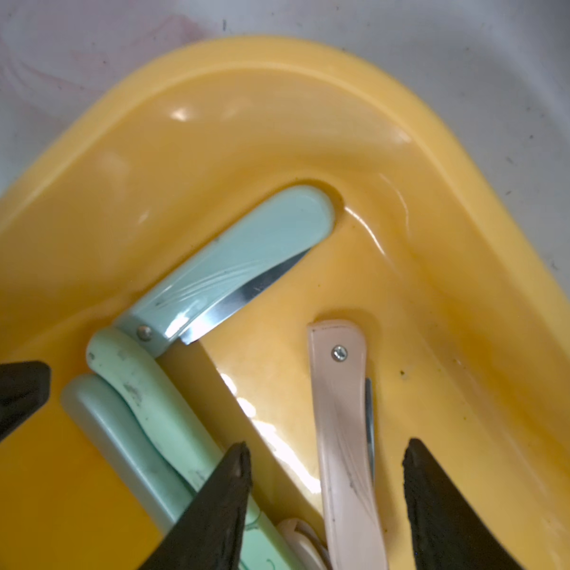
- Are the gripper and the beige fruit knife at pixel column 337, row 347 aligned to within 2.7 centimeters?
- yep
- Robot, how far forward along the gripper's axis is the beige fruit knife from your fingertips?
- The beige fruit knife is 3 centimeters ahead.
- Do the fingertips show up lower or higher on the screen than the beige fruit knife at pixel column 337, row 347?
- In the photo, the fingertips appear lower than the beige fruit knife at pixel column 337, row 347.
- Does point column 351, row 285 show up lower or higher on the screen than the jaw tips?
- Point column 351, row 285 is higher in the photo.
